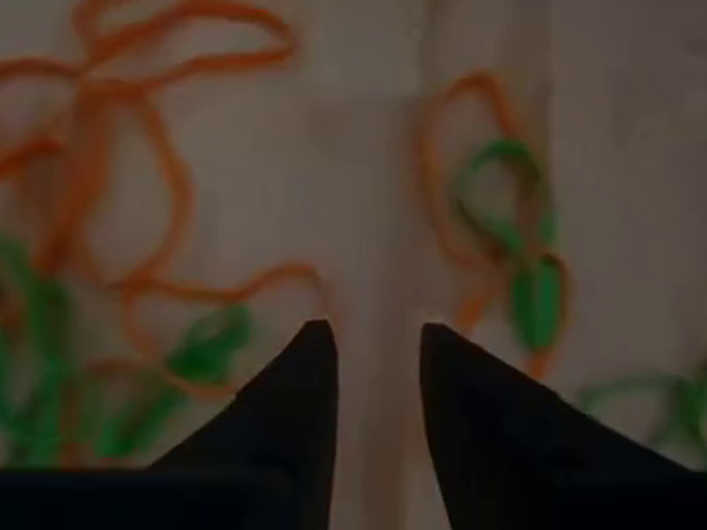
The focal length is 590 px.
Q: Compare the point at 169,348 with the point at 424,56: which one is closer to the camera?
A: the point at 169,348
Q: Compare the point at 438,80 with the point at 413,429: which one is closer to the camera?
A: the point at 413,429
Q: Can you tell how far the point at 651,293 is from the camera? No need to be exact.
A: 209 mm
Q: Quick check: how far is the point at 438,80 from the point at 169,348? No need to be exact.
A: 136 mm
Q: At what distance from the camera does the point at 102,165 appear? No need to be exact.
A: 196 mm
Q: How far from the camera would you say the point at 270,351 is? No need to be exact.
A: 189 mm
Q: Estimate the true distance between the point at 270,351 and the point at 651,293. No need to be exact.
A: 134 mm
